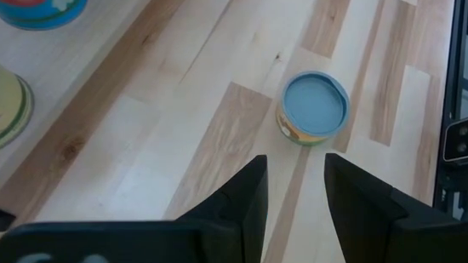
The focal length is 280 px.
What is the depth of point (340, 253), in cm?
23.9
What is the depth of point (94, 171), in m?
0.229
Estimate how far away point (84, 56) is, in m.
0.216
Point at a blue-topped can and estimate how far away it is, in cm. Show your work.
Position in the image: (312, 111)
Edge pixels: (296, 142), (330, 75)
Size in pixels = √((330 − 296)² + (142 − 75)²) = 75 px
Real size ≈ 7.1 cm
Depth = focal length × real size ÷ size in pixels = 280 × 7.1 ÷ 75 = 26.5 cm
